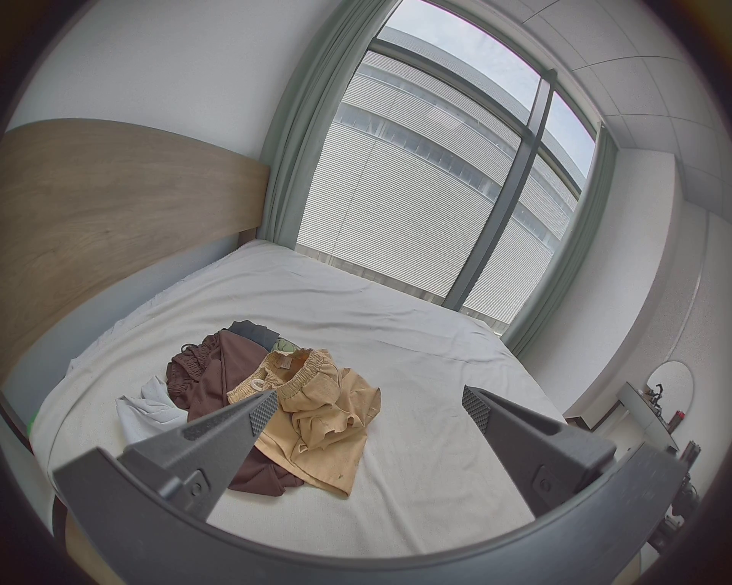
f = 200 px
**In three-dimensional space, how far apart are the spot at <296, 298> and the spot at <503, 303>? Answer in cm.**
roughly 179.0 centimeters

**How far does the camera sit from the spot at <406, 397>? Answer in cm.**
roughly 55.8 centimeters

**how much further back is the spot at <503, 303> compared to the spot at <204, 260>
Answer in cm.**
roughly 89.3 centimeters

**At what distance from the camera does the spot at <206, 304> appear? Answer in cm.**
roughly 52.0 centimeters

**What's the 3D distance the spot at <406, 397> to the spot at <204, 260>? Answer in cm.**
roughly 99.1 centimeters

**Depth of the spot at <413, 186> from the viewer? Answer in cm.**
roughly 128.2 centimeters

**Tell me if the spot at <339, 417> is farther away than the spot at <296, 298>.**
no

